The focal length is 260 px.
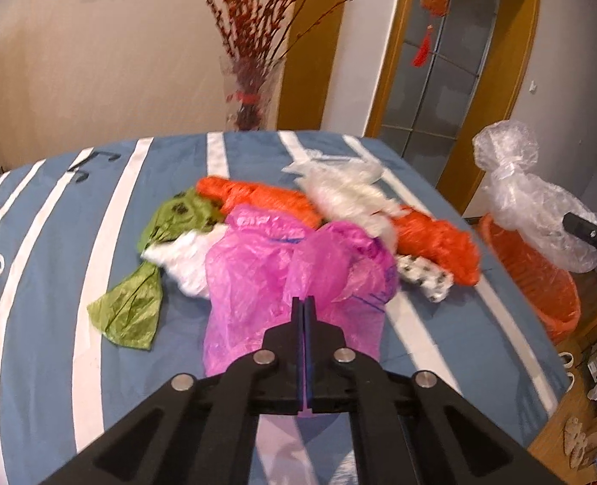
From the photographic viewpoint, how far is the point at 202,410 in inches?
2.44

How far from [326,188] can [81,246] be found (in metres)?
0.264

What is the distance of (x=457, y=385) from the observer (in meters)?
0.163

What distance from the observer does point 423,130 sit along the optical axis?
54.26 inches

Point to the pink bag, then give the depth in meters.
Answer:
[287,261], 0.146 meters

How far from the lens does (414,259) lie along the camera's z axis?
0.766 feet

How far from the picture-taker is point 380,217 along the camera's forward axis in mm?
219

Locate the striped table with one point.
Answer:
(48, 261)

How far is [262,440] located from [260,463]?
17 mm

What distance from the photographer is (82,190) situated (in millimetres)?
270

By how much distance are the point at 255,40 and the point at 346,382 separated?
1.689 ft

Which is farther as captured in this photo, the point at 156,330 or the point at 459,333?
the point at 459,333

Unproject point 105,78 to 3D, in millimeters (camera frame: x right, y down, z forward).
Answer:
(-596, -501, 515)

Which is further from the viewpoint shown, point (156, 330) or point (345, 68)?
point (345, 68)

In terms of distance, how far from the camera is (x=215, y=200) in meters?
0.268

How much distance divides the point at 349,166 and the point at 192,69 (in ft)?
2.038

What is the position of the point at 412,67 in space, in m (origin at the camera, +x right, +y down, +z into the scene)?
(0.600, -0.926, 1.062)

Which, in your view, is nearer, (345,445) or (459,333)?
(345,445)

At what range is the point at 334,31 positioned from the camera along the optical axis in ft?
2.047
